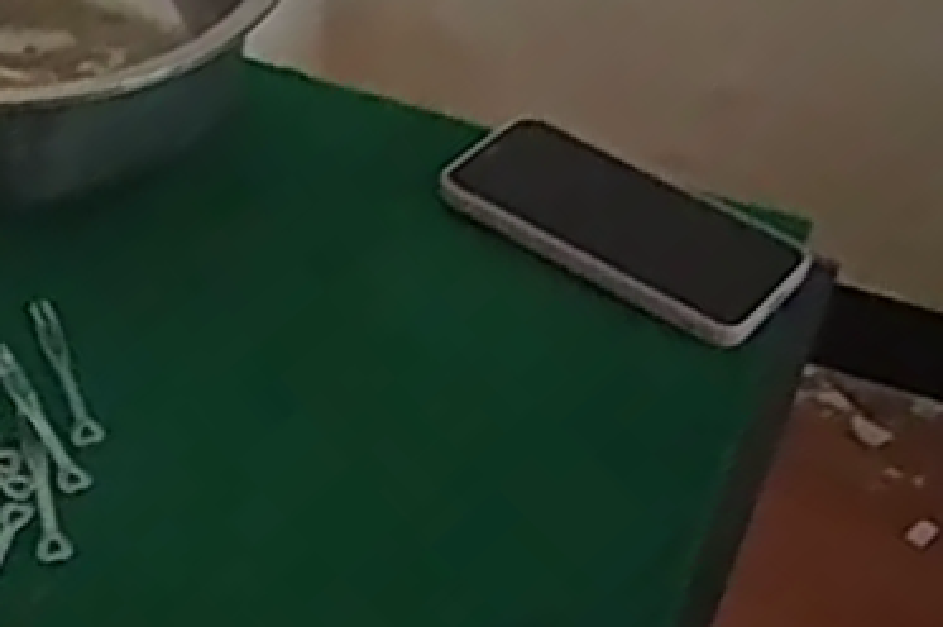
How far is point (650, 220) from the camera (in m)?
0.72
